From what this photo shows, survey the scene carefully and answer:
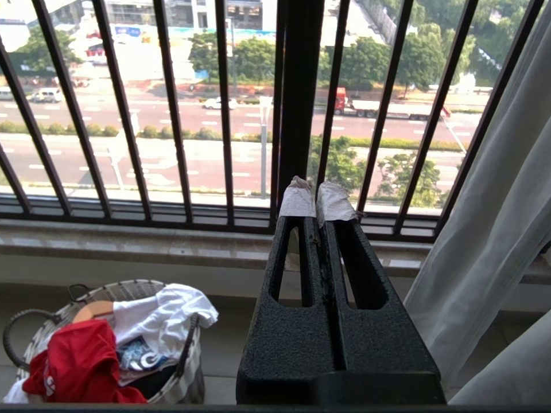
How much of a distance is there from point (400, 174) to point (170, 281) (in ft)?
2.543

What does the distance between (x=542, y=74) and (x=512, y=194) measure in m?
0.152

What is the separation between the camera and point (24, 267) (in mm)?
1198

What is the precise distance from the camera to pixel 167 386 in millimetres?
760

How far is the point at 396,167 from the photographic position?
1.034m

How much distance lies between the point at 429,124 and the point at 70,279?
117.9 cm

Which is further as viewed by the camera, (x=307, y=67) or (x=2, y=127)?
(x=2, y=127)

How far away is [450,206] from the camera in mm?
1083

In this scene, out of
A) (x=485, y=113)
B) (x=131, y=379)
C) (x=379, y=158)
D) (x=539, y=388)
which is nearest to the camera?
(x=539, y=388)

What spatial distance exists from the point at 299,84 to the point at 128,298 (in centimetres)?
68.9

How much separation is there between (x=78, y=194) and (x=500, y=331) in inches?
58.88

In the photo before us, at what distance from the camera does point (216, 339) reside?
3.966 ft

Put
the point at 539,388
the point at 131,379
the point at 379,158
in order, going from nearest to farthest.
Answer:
the point at 539,388
the point at 131,379
the point at 379,158

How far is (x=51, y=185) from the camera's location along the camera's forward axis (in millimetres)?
1083

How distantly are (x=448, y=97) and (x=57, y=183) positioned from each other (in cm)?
107.9

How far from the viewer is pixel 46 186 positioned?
45.20 inches

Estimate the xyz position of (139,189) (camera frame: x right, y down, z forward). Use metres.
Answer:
(-0.384, -0.048, 1.070)

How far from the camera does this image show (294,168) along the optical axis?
1.032m

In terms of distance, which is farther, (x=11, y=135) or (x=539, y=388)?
(x=11, y=135)

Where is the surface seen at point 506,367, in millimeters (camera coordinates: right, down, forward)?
(239, 166, 377)

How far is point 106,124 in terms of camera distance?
982 millimetres

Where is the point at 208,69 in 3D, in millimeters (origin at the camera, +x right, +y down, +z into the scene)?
(-154, -319, 871)
